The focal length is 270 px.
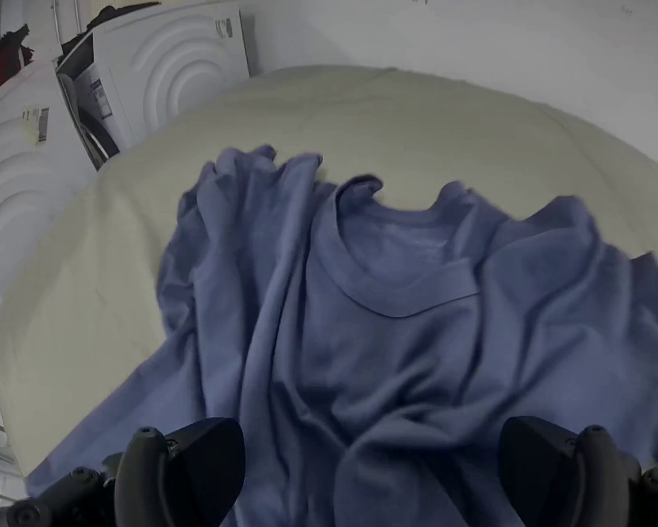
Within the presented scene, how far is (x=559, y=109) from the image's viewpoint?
0.53m

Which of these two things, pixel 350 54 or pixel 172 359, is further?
pixel 350 54

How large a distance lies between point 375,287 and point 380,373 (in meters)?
0.04

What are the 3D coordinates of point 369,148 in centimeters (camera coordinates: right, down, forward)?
(3.9, -12.2, 27.0)

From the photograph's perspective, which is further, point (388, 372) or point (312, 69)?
point (312, 69)

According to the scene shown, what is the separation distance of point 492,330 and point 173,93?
900mm

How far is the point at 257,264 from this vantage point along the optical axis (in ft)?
0.50

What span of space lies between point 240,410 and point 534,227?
190 mm

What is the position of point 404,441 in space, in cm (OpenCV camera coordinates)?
(2.6, 6.5, 8.2)

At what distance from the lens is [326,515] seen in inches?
2.96

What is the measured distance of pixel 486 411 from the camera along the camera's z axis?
3.31 inches

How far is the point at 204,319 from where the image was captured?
5.03 inches

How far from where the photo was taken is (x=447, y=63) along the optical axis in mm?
675

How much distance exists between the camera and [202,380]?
0.12m

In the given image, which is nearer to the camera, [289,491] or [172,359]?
[289,491]

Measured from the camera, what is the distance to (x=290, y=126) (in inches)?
13.39

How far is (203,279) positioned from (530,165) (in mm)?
333

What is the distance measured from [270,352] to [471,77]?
969 mm

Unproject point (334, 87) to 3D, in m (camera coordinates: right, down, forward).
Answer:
(-0.001, -0.362, 0.491)

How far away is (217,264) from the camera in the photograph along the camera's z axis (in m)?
0.14

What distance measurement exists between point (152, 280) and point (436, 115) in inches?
15.86

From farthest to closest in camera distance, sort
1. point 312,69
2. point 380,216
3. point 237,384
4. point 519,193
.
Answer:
point 312,69
point 519,193
point 380,216
point 237,384

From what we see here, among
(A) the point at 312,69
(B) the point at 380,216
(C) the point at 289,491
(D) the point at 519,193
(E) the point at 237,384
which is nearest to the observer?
(C) the point at 289,491
